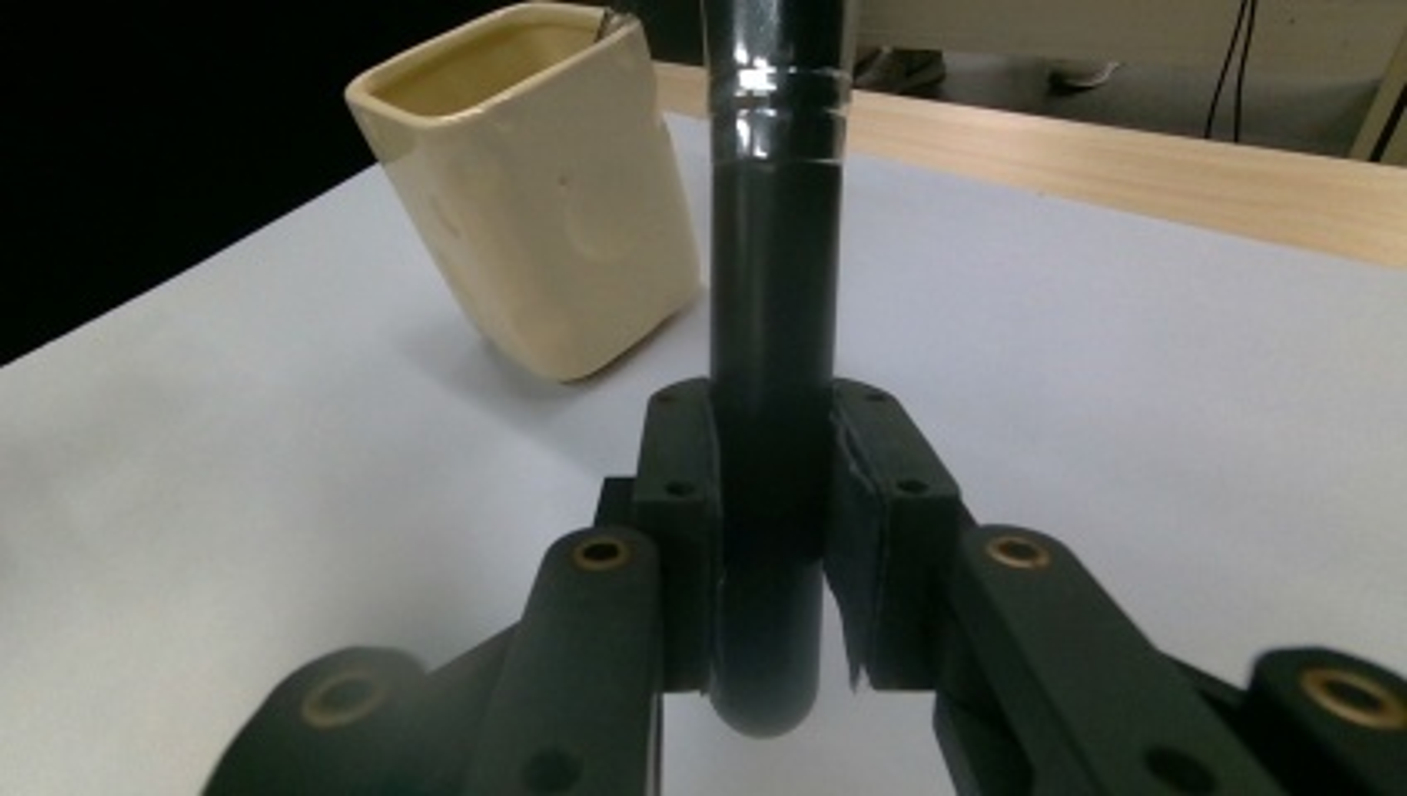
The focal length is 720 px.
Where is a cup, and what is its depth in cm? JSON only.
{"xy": [509, 124], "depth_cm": 20.3}
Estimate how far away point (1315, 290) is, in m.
0.23
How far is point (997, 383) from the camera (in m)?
0.23
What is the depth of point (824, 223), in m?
0.07
